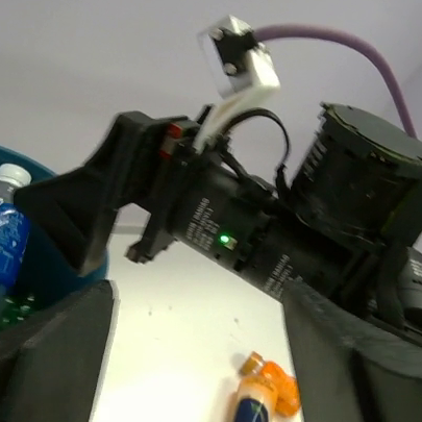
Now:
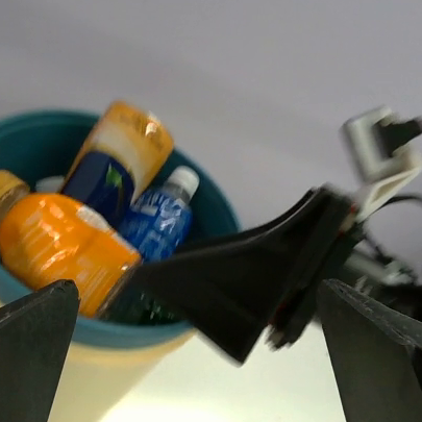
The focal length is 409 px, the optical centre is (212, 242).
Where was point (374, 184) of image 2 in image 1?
moved
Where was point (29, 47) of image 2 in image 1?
out of view
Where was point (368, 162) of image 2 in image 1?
moved
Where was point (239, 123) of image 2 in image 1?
[84, 99]
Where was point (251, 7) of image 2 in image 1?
out of view
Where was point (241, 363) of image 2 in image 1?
moved
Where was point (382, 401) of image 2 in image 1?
on the gripper
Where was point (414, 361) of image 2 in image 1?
on the gripper
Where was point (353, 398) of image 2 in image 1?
on the gripper
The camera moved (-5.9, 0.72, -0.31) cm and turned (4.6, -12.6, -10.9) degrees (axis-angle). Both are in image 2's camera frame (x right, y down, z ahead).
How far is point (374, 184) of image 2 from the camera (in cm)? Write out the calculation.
Same point in image 1: it moved, so can't triangulate
Depth by eye ~ 23.0 cm
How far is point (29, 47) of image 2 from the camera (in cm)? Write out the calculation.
Same point in image 1: out of view, so can't triangulate
Depth by eye ~ 53.6 cm
